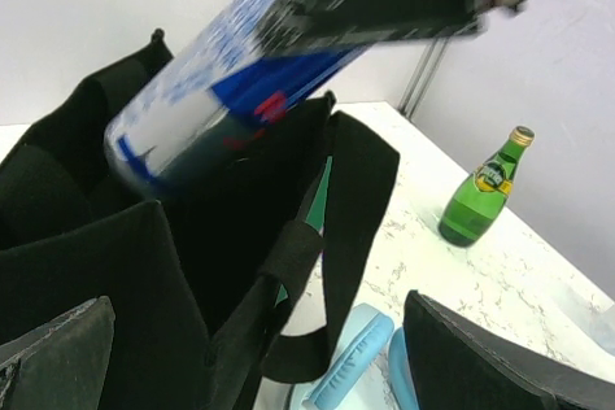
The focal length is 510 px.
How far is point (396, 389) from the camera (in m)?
0.514
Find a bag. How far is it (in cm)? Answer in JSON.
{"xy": [178, 283], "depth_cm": 21.1}
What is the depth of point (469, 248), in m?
0.756
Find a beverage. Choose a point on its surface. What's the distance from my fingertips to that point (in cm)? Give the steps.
Where the fingertips would meet: pixel (255, 310), depth ≈ 14.9 cm
Beverage: pixel (478, 201), depth ≈ 70.3 cm
Forward = object depth − fingertip depth = 70.3 − 14.9 = 55.4 cm
Right of the fingertips ≈ 30.2 cm
Down from the fingertips ≈ -8.0 cm
Distance = √(forward² + right² + down²) = √(55.4² + 30.2² + (-8.0)²) = 63.6 cm
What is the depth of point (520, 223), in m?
0.841
